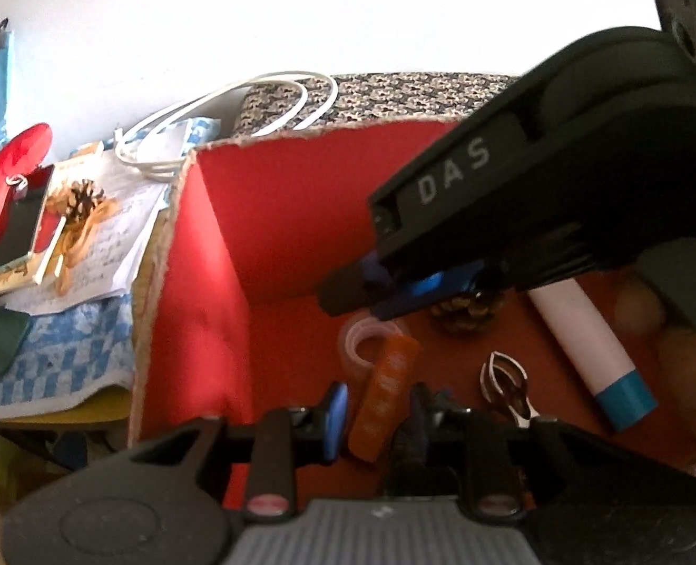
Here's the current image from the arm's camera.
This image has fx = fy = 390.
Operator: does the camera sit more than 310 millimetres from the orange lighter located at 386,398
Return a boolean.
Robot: False
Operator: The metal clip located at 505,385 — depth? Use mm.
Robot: About 210 millimetres.
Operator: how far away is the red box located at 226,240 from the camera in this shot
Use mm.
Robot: It's 222 millimetres away.
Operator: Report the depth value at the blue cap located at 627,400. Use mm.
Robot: 188 millimetres from the camera.
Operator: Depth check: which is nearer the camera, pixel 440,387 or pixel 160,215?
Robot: Pixel 440,387 is the nearer one.
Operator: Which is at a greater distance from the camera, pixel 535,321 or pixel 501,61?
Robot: Pixel 501,61 is the more distant one.
